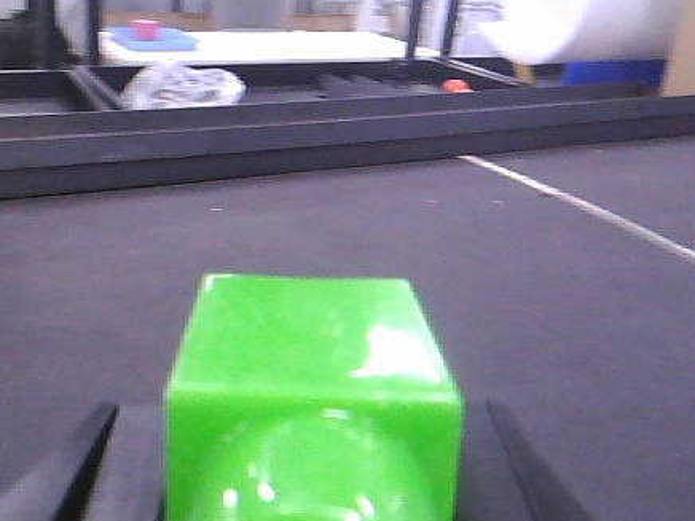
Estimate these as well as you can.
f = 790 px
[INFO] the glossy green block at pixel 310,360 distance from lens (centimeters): 10
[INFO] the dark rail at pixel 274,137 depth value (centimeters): 116
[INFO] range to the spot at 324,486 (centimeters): 9
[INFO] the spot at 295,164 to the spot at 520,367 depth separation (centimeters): 50
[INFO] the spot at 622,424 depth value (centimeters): 64
